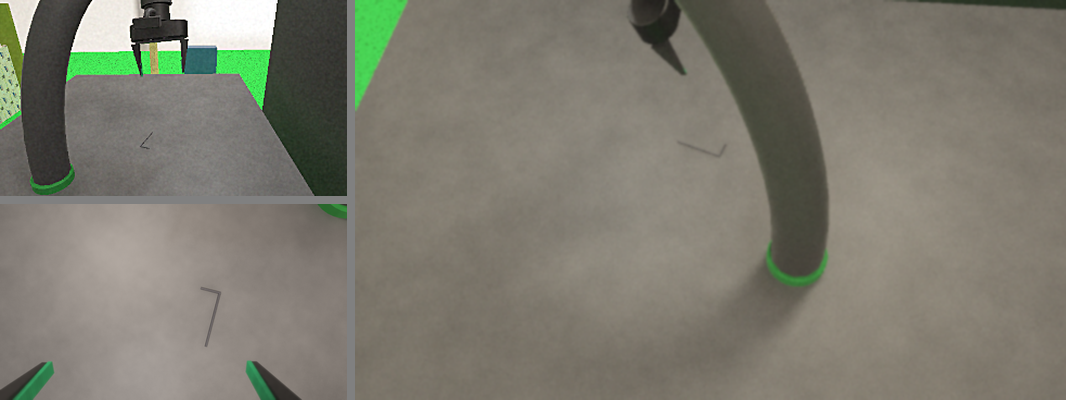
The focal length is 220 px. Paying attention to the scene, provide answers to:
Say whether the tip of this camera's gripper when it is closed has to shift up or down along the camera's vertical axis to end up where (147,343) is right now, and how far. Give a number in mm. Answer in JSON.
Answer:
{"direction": "down", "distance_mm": 24}

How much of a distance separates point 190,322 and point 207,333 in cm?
2.6

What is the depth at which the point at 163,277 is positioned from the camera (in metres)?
0.313

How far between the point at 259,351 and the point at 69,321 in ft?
0.884

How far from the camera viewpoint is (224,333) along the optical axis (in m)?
0.306

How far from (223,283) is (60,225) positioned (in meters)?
0.249

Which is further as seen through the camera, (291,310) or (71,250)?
(71,250)

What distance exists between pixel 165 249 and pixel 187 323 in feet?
0.355

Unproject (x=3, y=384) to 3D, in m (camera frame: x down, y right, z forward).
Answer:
(0.122, -0.250, 0.329)

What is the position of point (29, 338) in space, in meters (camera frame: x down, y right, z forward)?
(0.053, -0.210, 0.327)

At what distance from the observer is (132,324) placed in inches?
12.43

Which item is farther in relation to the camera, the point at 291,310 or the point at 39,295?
the point at 39,295

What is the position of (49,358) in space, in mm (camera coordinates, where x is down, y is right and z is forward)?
(81, -179, 324)

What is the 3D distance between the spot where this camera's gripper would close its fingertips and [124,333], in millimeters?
204

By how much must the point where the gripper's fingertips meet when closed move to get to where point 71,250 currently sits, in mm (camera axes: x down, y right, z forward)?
(-109, -135, 203)

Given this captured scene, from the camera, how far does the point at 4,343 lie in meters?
0.330

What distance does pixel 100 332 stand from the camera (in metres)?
0.319

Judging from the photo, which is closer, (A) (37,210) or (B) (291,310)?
(B) (291,310)

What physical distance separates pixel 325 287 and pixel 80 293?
0.337 metres

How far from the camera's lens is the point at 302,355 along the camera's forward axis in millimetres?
298

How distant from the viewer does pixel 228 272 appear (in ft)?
1.006

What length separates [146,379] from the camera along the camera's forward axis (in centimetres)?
31.3

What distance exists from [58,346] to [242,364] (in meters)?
0.262

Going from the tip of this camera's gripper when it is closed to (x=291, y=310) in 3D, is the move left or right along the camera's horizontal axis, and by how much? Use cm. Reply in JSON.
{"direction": "right", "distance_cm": 17.0}

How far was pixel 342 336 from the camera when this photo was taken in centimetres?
29.5
